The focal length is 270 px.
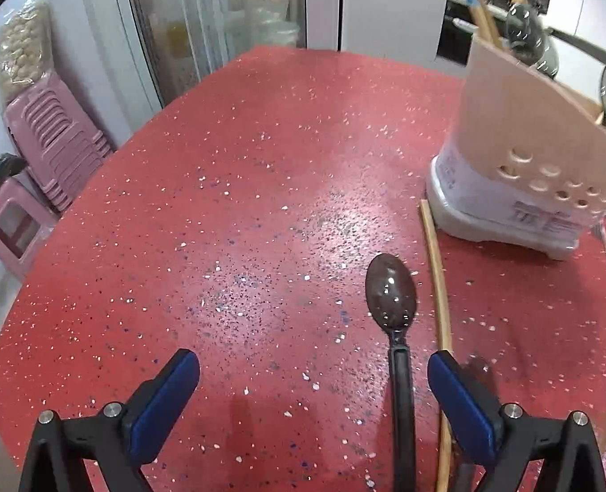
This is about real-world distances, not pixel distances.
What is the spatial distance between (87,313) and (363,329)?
0.725ft

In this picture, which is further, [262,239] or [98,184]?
[98,184]

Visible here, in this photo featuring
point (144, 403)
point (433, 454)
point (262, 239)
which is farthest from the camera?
point (262, 239)

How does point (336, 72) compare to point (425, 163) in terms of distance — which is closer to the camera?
point (425, 163)

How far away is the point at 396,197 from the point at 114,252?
9.96 inches

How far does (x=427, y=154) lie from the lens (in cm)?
25.8

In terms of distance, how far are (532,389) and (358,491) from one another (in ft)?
0.46

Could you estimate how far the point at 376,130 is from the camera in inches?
11.11

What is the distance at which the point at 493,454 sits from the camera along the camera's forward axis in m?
0.04

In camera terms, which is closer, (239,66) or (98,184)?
(98,184)

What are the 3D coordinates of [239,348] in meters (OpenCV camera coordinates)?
(-0.040, 0.063, 0.158)

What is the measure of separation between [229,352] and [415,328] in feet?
0.39

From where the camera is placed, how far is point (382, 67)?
1.388 ft

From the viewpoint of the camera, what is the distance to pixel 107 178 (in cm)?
27.1

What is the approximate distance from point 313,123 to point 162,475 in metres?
0.35

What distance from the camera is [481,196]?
15.4 centimetres

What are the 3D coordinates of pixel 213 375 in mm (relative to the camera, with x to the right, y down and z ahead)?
(-56, 78, 149)

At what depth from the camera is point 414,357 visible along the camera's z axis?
0.15 m

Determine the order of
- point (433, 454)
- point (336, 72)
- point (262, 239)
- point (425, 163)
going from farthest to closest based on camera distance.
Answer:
point (336, 72), point (425, 163), point (262, 239), point (433, 454)

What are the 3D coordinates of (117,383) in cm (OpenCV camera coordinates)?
(-13.4, 9.3, 14.4)

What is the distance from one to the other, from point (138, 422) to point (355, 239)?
175mm

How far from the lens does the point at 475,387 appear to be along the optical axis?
0.232 ft

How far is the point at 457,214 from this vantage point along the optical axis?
0.17 m
